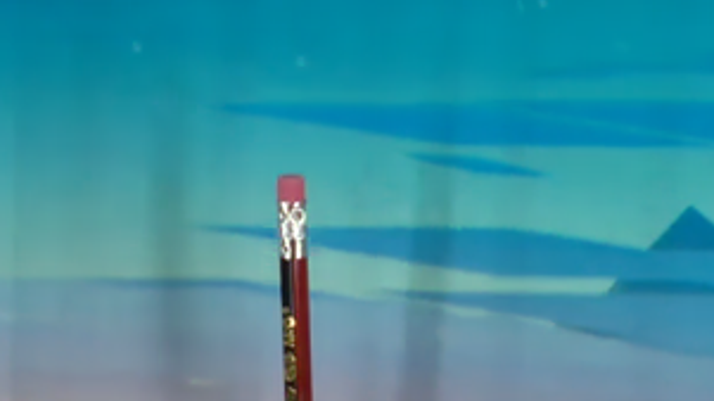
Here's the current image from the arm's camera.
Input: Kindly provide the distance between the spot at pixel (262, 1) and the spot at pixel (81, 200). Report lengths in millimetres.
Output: Approximately 74 mm.
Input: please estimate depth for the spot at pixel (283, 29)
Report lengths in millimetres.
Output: Approximately 292 mm.
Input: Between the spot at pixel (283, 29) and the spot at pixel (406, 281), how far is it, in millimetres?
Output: Approximately 78 mm.
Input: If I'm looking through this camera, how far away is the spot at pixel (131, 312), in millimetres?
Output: Approximately 297 mm.
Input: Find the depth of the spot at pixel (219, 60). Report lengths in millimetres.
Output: Approximately 293 mm.
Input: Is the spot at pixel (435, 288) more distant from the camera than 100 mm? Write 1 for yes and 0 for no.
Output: 1
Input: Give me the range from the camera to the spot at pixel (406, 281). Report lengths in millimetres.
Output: Approximately 299 mm.
